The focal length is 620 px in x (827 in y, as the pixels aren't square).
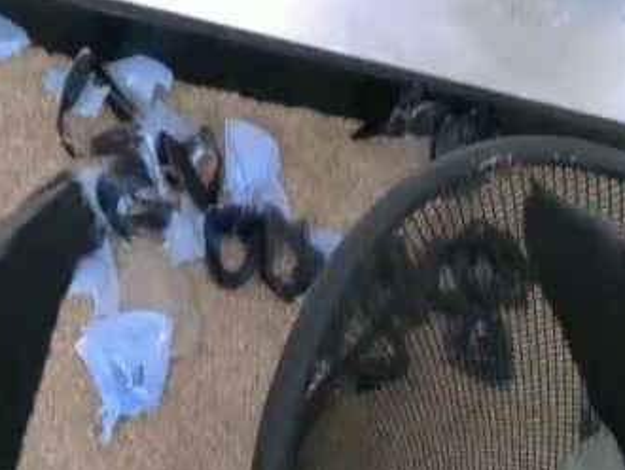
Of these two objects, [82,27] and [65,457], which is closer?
[65,457]

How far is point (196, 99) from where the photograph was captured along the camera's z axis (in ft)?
1.617

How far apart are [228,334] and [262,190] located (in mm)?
94

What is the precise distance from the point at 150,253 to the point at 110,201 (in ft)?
0.134

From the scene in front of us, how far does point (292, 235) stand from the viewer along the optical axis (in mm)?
476

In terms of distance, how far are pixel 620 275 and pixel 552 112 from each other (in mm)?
496

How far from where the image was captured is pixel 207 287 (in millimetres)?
440

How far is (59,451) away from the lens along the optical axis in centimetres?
36.7

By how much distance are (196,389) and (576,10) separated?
0.930 ft

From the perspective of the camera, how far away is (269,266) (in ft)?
1.501

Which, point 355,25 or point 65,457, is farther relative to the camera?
point 355,25

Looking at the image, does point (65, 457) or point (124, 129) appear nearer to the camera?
point (65, 457)

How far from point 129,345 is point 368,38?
0.256m

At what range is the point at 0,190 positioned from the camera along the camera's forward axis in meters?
0.413

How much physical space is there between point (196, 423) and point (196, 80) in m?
0.209

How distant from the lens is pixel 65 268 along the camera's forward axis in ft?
0.382

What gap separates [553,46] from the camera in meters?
0.515

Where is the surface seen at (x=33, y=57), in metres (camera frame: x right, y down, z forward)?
(-0.217, -0.103, 0.455)

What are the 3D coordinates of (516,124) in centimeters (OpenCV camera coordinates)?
(18.1, -7.5, 56.9)

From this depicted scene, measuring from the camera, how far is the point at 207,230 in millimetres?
449

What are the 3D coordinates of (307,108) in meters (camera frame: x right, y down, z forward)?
(-0.005, -0.081, 0.530)
